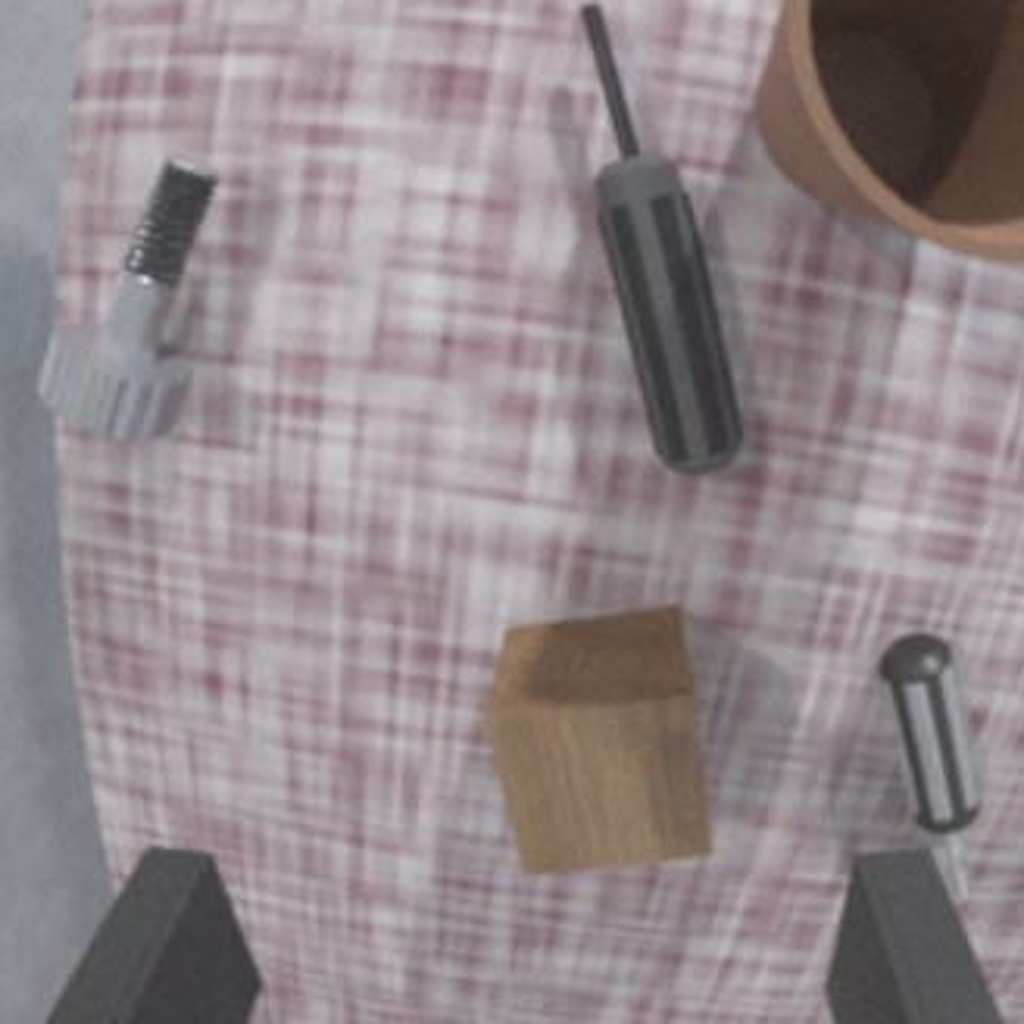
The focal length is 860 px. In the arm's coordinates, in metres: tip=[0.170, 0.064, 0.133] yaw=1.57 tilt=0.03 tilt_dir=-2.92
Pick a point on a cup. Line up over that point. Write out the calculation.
Cup: at (972, 60)
Spot straight below the gripper: (573, 529)
Gap right in the picture ≈ 0.090 m
Gap up in the picture ≈ 0.115 m
Picture right, in the arm's axes = (cos(yaw), sin(yaw)) = (cos(1.57), sin(1.57)) = (0.001, 1.000)
Picture up, in the arm's axes = (-sin(yaw), cos(yaw)) = (-1.000, 0.001)
Move = gap right * picture right + gap up * picture up = 0.090 * (0.001, 1.000) + 0.115 * (-1.000, 0.001) = (-0.115, 0.090) m
Goal = tip + move = (0.170, 0.064) + (-0.115, 0.090) = (0.055, 0.154) m
Length of the move = sqrt((-0.115)^2 + 0.090^2) = 0.146 m
Lined up already (within 0.02 m)? 0.146 >= 0.02, so no
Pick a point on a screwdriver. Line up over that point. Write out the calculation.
Screwdriver: at (663, 291)
Spot straight below the gripper: (573, 529)
Gap right in the picture ≈ 0.022 m
Gap up in the picture ≈ 0.062 m
Picture right, in the arm's axes = (cos(yaw), sin(yaw)) = (cos(1.57), sin(1.57)) = (0.001, 1.000)
Picture up, in the arm's axes = (-sin(yaw), cos(yaw)) = (-1.000, 0.001)
Move = gap right * picture right + gap up * picture up = 0.022 * (0.001, 1.000) + 0.062 * (-1.000, 0.001) = (-0.062, 0.022) m
Goal = tip + move = (0.170, 0.064) + (-0.062, 0.022) = (0.108, 0.086) m
Length of the move = sqrt((-0.062)^2 + 0.022^2) = 0.066 m
Lined up already (within 0.02 m)? 0.066 >= 0.02, so no
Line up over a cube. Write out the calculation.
Cube: at (600, 741)
Spot straight below the gripper: (573, 529)
Gap right in the picture ≈ 0.006 m
Gap up in the picture ≈ -0.033 m
Picture right, in the arm's axes = (cos(yaw), sin(yaw)) = (cos(1.57), sin(1.57)) = (0.001, 1.000)
Picture up, in the arm's axes = (-sin(yaw), cos(yaw)) = (-1.000, 0.001)
Move = gap right * picture right + gap up * picture up = 0.006 * (0.001, 1.000) + (-0.033) * (-1.000, 0.001) = (0.033, 0.006) m
Goal = tip + move = (0.170, 0.064) + (0.033, 0.006) = (0.203, 0.070) m
Length of the move = sqrt(0.033^2 + 0.006^2) = 0.034 m
Lined up already (within 0.02 m)? 0.034 >= 0.02, so no
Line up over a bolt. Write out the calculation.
Bolt: at (123, 360)
Spot straight below the gripper: (573, 529)
Gap right in the picture ≈ -0.105 m
Gap up in the picture ≈ 0.056 m
Picture right, in the arm's axes = (cos(yaw), sin(yaw)) = (cos(1.57), sin(1.57)) = (0.001, 1.000)
Picture up, in the arm's axes = (-sin(yaw), cos(yaw)) = (-1.000, 0.001)
Move = gap right * picture right + gap up * picture up = -0.105 * (0.001, 1.000) + 0.056 * (-1.000, 0.001) = (-0.056, -0.105) m
Goal = tip + move = (0.170, 0.064) + (-0.056, -0.105) = (0.114, -0.041) m
Length of the move = sqrt((-0.056)^2 + (-0.105)^2) = 0.119 m
Lined up already (within 0.02 m)? 0.119 >= 0.02, so no
